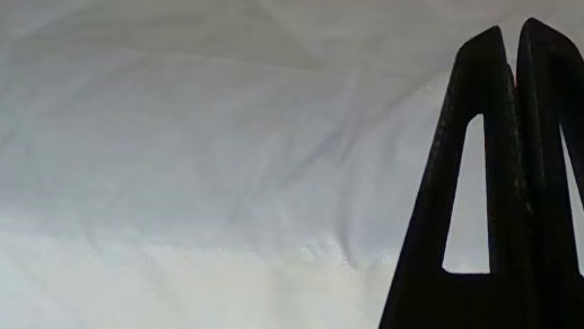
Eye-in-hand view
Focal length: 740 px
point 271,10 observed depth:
25.1 in.
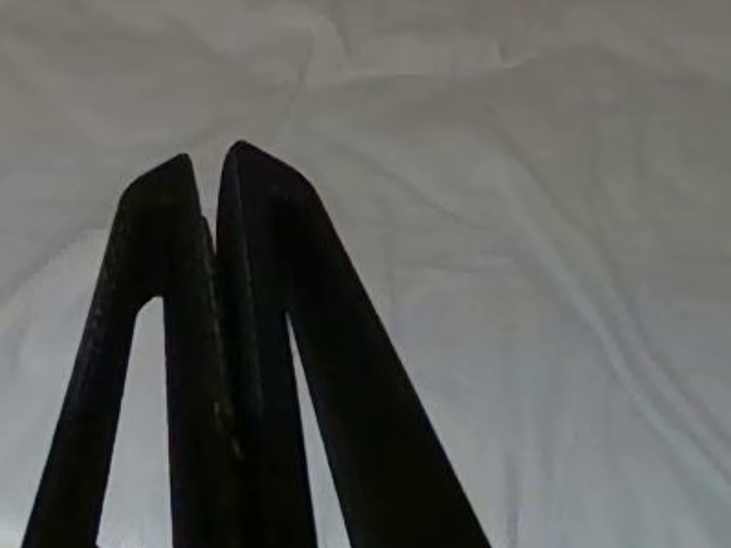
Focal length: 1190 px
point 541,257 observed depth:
22.8 in.
